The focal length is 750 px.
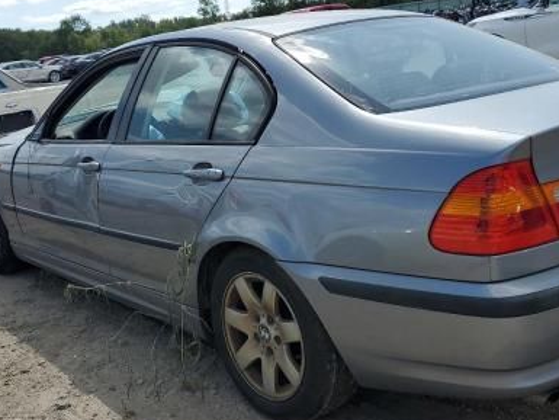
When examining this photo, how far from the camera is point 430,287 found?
7.68ft

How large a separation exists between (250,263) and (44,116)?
2.26 metres

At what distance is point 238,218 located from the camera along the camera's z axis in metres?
2.89

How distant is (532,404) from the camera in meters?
3.03

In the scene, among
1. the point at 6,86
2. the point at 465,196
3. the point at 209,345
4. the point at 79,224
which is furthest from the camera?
the point at 6,86

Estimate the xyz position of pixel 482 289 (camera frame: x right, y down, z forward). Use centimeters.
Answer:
(60, 23, 226)

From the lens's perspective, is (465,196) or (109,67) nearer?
(465,196)

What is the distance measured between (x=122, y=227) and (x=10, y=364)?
1010 mm

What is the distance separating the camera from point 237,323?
10.1 ft

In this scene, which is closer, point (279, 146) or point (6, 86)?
point (279, 146)

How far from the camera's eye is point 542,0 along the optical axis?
32.8ft

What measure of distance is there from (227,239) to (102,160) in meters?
1.16

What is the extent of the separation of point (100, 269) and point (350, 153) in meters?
1.93

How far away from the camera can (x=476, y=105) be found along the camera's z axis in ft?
8.82

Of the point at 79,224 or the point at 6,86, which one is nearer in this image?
the point at 79,224

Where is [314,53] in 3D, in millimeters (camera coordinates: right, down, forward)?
(144, -647, 3062)

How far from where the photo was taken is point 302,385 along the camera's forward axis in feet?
9.31

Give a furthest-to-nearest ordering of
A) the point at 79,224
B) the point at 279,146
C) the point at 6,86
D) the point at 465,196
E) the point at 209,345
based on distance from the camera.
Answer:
the point at 6,86
the point at 79,224
the point at 209,345
the point at 279,146
the point at 465,196

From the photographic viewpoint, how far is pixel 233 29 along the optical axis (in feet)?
11.2

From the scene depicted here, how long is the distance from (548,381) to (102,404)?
197 cm

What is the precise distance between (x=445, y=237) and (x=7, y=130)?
6.48 m

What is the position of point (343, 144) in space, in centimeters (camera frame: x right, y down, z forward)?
(22, -23, 260)

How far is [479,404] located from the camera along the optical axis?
309 centimetres
